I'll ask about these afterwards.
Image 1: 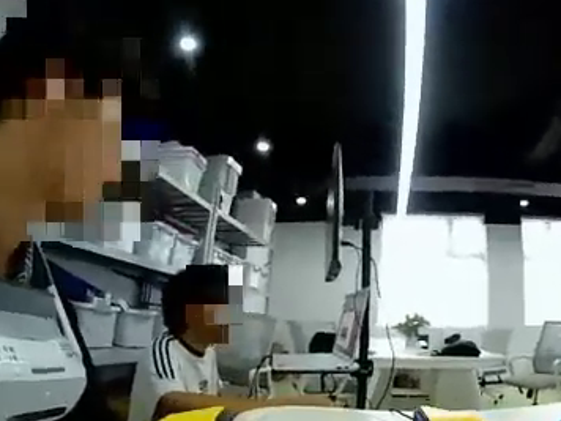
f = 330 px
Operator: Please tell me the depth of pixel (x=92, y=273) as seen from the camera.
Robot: Around 1.58 metres.
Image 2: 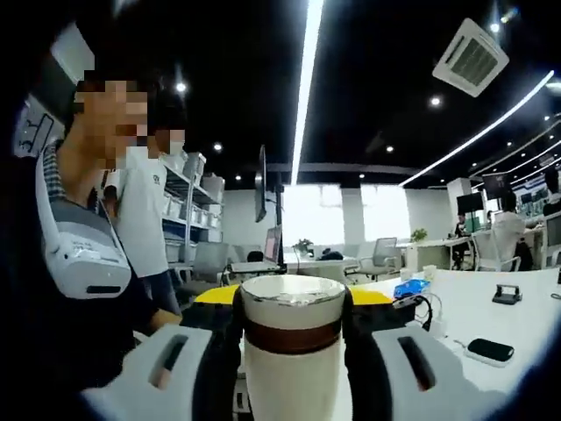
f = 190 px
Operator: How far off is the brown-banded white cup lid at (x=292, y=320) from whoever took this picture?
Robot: Around 0.08 metres.
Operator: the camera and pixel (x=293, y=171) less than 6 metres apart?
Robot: Yes.
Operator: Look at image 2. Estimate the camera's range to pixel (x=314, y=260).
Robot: Around 2.25 metres.
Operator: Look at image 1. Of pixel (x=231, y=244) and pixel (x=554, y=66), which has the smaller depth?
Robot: Pixel (x=554, y=66).
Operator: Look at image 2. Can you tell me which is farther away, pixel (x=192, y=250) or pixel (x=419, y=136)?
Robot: Pixel (x=419, y=136).
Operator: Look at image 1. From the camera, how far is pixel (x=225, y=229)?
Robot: Around 2.82 metres.
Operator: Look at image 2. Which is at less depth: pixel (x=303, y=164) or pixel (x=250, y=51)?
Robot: Pixel (x=250, y=51).
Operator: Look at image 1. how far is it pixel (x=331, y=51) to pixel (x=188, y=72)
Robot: Around 1.25 metres.
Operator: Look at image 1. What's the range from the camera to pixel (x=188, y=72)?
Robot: Around 2.74 metres.
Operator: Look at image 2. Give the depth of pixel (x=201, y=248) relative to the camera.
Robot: Around 2.00 metres.
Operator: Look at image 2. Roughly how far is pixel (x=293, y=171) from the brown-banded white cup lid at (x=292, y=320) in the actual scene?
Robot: Around 4.00 metres.
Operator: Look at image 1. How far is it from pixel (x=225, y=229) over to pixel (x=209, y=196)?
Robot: Around 0.42 metres.
